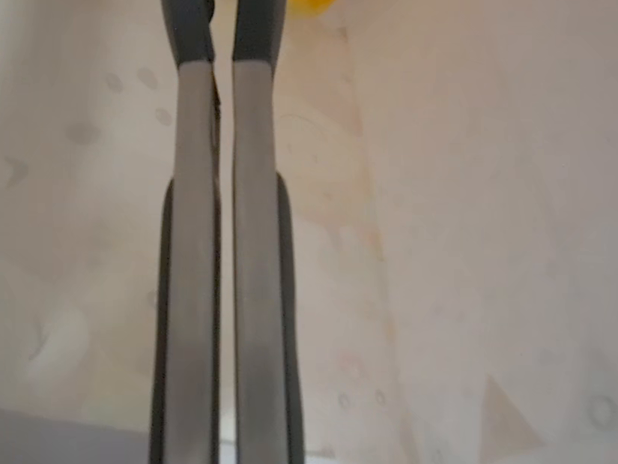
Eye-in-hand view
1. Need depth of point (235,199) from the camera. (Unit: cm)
8.1 cm
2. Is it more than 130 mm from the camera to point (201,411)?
no
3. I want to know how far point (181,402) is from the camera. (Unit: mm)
73 mm
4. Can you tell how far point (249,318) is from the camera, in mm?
76 mm
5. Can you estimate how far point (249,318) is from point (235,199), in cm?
1.8 cm
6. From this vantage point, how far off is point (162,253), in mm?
82 mm
